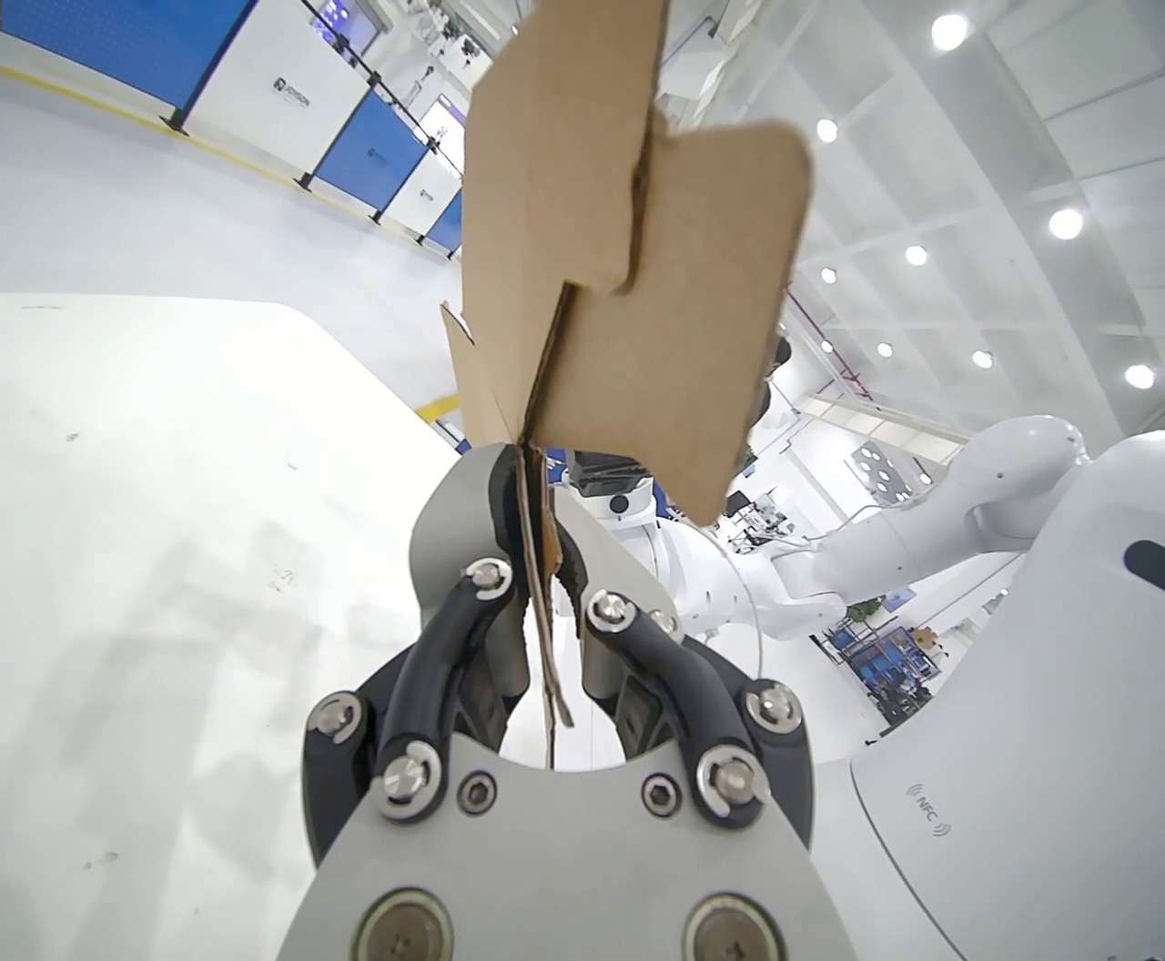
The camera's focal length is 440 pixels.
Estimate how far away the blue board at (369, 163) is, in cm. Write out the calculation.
Real size ≈ 77.5 cm
Edges: (349, 194), (399, 117)
Size in the image = √((399 - 349)² + (194 - 117)²) = 92 px
Depth = focal length × real size / size in the image = 440 × 77.5 / 92 = 370.7 cm
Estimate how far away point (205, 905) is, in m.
0.175
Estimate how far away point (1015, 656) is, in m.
0.302
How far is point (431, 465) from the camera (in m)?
0.612
